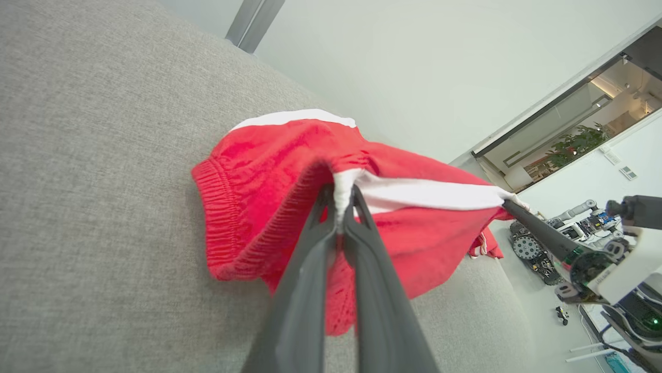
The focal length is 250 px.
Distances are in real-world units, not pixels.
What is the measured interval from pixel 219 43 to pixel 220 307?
30.8cm

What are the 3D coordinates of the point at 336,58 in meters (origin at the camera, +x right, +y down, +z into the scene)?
(0.016, -0.323, 0.689)

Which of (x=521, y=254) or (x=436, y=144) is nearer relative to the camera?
(x=436, y=144)

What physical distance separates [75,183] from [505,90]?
1.119 metres

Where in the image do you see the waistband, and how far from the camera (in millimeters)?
[220, 217], 164 millimeters

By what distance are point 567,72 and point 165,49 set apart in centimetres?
121.8

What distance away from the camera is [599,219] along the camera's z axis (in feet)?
6.850

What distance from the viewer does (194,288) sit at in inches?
5.57

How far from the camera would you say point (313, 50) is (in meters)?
0.660

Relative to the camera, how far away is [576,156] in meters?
3.142

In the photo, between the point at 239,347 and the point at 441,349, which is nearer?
the point at 239,347

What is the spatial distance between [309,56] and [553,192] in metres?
3.775

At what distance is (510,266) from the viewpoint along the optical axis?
2.219 m

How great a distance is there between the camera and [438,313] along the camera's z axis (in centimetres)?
28.6

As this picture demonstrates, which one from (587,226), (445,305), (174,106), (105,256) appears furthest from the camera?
(587,226)

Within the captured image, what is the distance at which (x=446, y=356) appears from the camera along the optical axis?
0.261 metres

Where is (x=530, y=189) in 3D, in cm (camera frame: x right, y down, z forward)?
(263.9, 16.9, 324.2)

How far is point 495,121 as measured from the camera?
0.997 meters
